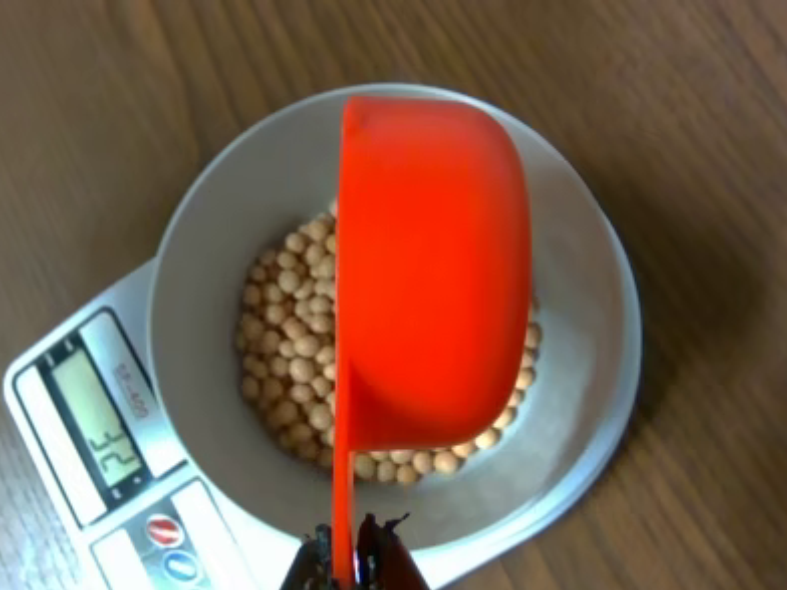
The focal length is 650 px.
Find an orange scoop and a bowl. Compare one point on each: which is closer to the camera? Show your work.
Orange scoop: at (434, 227), depth ≈ 9.5 cm
Bowl: at (266, 187), depth ≈ 18.2 cm
Comparison: 9.5 < 18.2
Closer to the camera: orange scoop
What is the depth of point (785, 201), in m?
0.221
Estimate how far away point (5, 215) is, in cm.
28.0
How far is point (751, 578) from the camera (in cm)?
21.2
